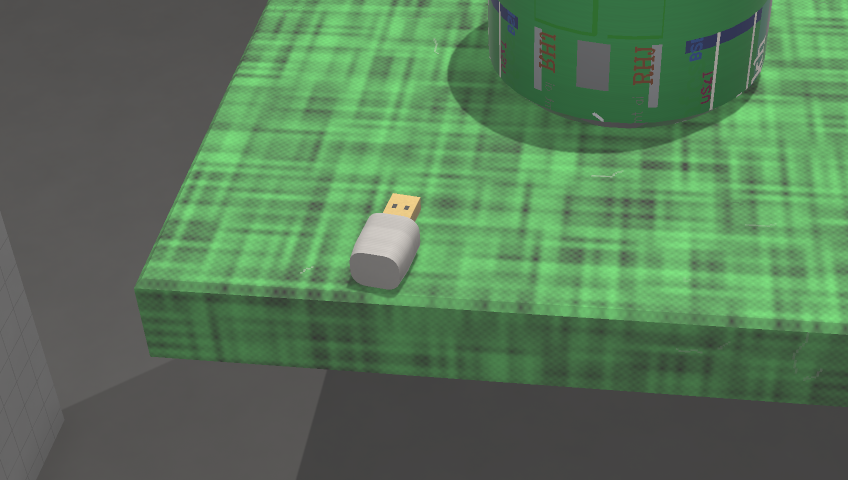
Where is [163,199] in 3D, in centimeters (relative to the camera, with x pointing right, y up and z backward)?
(-28.1, 4.4, -146.5)

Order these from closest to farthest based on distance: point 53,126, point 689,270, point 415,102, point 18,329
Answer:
point 689,270 → point 415,102 → point 18,329 → point 53,126

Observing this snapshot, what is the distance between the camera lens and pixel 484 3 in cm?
47.9

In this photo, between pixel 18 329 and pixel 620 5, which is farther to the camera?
pixel 18 329

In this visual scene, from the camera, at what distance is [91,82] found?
1655mm

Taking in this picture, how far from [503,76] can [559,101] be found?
0.97 inches

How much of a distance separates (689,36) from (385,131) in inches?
3.80

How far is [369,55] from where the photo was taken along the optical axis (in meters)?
0.46

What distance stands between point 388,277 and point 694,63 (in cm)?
11.4

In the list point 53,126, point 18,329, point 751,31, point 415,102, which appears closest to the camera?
point 751,31

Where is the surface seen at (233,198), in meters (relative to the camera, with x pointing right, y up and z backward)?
(-0.056, 0.012, -0.397)

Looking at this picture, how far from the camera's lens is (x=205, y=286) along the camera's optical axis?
36.9 cm

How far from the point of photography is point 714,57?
15.70 inches

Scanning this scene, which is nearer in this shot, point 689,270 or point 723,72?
point 689,270

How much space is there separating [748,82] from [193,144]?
3.881 feet

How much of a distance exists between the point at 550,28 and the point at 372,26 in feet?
0.30

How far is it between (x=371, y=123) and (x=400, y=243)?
0.248 ft

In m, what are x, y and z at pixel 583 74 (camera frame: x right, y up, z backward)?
(0.047, 0.049, -0.401)

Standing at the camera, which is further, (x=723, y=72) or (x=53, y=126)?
(x=53, y=126)

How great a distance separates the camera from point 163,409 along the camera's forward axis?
4.010 feet

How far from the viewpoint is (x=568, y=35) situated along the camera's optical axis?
0.40m

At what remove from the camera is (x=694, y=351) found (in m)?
0.36

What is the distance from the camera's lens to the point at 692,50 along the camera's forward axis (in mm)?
394
